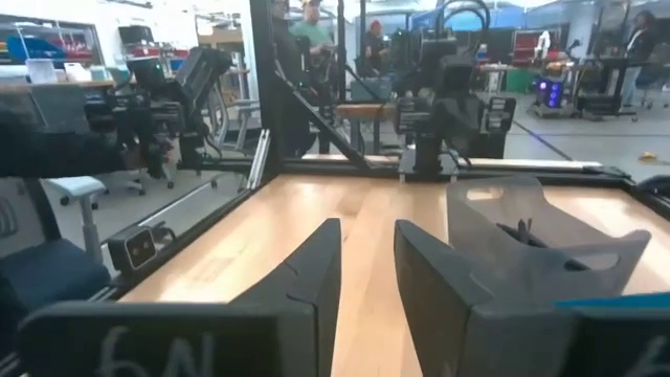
Q1. What's the distance to the grey bin at (x=544, y=236) from the camera position (inches)? Answer in JSON.
A1. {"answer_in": 18.4}

Q2. Give the depth of the surface at (x=575, y=46) relative to the camera. Give it in inches. Answer in JSON.
A2. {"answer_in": 207.7}

Q3. How much distance lies between the grey bin at (x=544, y=236) and the surface at (x=489, y=225), point to point (inches)? Answer in JSON.
A3. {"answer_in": 6.1}

Q4. does the surface at (x=69, y=80) sit further than 60 inches away from the lens
Answer in JSON.
A4. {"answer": true}

Q5. how far between the surface at (x=69, y=80) and the surface at (x=470, y=230)
Give it in inches. Answer in JSON.
A5. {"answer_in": 156.7}

Q6. please estimate depth for the surface at (x=461, y=295)
Give it in inches. Answer in JSON.
A6. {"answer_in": 2.5}

Q7. Find the depth of the surface at (x=324, y=158). Give it in inches. Answer in JSON.
A7. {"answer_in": 33.4}

